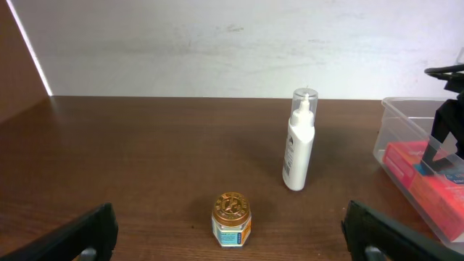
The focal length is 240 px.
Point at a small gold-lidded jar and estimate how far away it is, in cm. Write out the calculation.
Pixel: (230, 217)
Edge pixels: (231, 192), (231, 246)
Size in the image = 246 - 192 = 54 px
Physical size ≈ 5.9 cm
Distance from the camera = focal length × physical size / size in the image = 240 × 5.9 / 54 = 26.2 cm
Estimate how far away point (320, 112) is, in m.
0.565
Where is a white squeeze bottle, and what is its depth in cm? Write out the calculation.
Pixel: (300, 138)
Edge pixels: (287, 140), (312, 143)
Size in the image = √((312 - 287)² + (143 - 140)²) = 25 px
Physical size ≈ 3.2 cm
Distance from the camera = focal length × physical size / size in the image = 240 × 3.2 / 25 = 30.7 cm
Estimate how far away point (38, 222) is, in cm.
30.0
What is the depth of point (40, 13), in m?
0.568
